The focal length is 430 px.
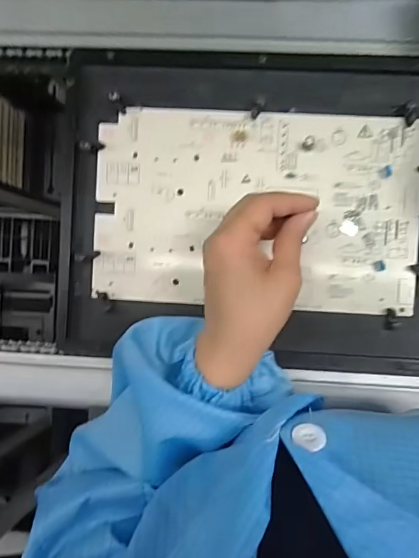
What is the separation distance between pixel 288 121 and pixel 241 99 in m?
0.05

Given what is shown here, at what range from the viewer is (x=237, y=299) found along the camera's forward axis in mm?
284

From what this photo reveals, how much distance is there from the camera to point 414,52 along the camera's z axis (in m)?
0.36

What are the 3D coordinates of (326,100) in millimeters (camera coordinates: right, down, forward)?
(104, -156, 377)

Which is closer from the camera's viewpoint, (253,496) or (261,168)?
(253,496)

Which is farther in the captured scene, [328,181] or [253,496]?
[328,181]

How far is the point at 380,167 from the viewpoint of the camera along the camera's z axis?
37.2 centimetres

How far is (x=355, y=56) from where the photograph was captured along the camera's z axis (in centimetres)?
36.6

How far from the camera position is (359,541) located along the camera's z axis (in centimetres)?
18.6

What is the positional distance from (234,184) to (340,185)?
9.5 cm

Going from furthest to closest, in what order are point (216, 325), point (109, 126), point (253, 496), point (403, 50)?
1. point (109, 126)
2. point (403, 50)
3. point (216, 325)
4. point (253, 496)

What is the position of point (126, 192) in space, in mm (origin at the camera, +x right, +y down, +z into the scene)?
(-75, -79, 406)

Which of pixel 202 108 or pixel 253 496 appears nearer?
pixel 253 496

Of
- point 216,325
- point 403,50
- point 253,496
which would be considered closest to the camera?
point 253,496

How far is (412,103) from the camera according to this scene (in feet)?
1.19

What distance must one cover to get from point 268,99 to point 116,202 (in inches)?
6.50

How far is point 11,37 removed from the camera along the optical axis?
412mm

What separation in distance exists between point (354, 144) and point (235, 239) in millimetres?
176

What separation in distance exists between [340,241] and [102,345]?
0.23 metres

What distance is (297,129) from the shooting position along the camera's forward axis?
38.3cm

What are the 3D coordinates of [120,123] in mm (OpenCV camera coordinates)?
(-79, -140, 404)

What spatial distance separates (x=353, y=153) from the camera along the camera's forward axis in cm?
37.9

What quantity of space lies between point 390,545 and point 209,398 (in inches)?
5.90
